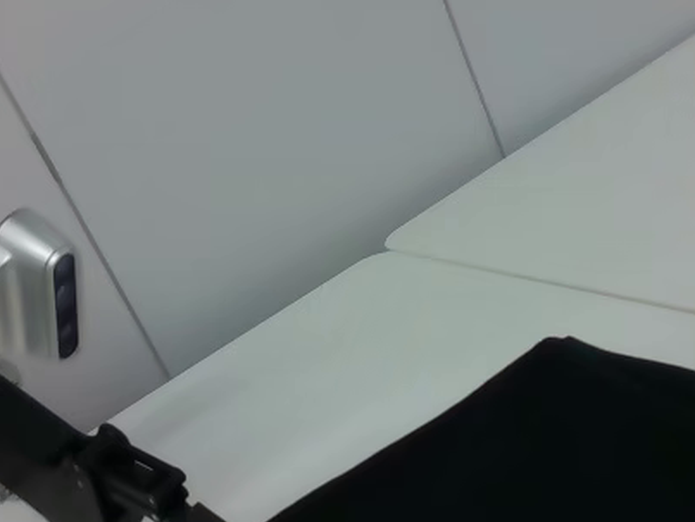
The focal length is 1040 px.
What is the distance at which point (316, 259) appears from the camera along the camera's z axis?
37.91 inches

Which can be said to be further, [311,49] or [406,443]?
[311,49]

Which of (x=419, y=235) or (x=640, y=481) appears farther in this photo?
(x=419, y=235)

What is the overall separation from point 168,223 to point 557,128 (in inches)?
15.10

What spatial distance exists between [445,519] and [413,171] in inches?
20.10

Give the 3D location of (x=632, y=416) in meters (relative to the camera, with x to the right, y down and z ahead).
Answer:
(0.144, 0.079, 0.535)

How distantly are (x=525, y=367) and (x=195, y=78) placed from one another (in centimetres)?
41.0

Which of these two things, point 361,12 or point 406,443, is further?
point 361,12

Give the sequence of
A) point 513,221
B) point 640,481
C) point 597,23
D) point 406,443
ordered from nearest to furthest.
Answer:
1. point 640,481
2. point 406,443
3. point 513,221
4. point 597,23

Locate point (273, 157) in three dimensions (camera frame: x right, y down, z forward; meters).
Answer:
(-0.066, -0.092, 0.924)

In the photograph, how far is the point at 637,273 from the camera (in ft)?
2.24

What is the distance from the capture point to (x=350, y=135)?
0.95m

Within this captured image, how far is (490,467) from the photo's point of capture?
21.52 inches

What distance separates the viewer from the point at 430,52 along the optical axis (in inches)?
38.06

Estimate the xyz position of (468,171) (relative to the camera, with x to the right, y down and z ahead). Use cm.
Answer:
(11.7, -8.7, 101.2)

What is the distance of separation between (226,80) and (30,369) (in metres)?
0.29

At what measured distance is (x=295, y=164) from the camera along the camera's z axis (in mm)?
935

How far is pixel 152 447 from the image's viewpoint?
2.482 ft

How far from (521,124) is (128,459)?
640mm

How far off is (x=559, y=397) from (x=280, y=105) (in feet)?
1.43

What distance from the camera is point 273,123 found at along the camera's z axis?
917 mm

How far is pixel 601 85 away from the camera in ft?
3.47

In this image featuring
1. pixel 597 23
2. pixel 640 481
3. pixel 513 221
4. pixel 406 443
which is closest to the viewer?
pixel 640 481
